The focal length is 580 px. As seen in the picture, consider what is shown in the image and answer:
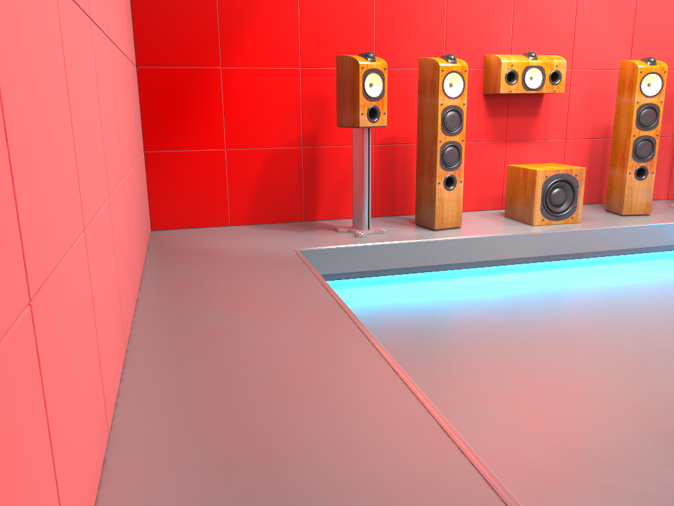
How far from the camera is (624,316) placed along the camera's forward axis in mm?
2843

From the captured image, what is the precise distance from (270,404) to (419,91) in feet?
8.48

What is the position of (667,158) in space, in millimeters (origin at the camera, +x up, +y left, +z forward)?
(749, -2624, 4631)

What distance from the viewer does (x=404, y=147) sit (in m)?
4.04

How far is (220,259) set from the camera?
3012mm

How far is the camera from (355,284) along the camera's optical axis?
340 cm

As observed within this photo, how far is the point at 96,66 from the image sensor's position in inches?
65.5

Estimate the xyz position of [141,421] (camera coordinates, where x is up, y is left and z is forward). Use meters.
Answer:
(-0.42, 0.49, 1.45)

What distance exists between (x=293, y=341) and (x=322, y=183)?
2.15 meters

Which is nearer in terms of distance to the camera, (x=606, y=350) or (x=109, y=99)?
(x=109, y=99)

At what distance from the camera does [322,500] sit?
1155mm

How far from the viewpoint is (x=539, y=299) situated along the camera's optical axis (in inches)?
122

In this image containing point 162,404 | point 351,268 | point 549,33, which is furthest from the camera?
point 549,33

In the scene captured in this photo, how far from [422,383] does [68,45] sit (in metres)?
1.59

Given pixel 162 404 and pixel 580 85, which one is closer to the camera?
pixel 162 404

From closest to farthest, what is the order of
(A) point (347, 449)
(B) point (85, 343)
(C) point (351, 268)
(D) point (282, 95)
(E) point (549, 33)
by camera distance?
1. (B) point (85, 343)
2. (A) point (347, 449)
3. (C) point (351, 268)
4. (D) point (282, 95)
5. (E) point (549, 33)

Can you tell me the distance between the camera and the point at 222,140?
12.2ft

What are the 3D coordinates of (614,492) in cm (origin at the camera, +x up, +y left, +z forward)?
(-64, -74, 156)

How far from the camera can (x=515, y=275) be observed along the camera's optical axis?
11.6 feet

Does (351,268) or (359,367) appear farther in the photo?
(351,268)

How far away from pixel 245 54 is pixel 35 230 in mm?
3030

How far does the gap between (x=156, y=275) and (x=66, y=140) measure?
5.47 ft

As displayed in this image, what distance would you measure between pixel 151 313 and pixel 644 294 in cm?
255
